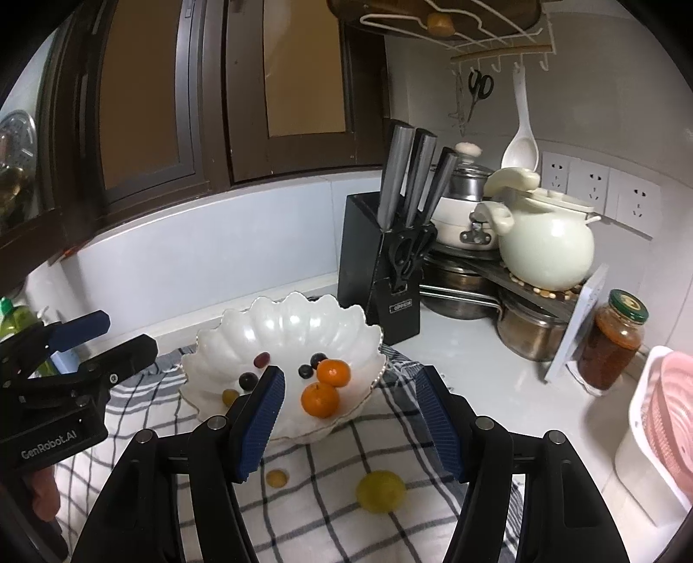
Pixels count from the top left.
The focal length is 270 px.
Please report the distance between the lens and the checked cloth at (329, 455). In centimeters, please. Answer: Approximately 26.8 centimeters
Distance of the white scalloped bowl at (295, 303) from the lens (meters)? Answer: Approximately 0.454 meters
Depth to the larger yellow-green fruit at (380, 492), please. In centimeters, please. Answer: Approximately 19.5 centimeters
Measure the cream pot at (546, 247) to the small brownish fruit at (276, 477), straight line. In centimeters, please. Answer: Approximately 41.5 centimeters
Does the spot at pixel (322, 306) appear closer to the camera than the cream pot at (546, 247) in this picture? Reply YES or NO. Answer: NO
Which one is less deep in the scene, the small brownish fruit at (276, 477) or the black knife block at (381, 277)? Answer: The small brownish fruit
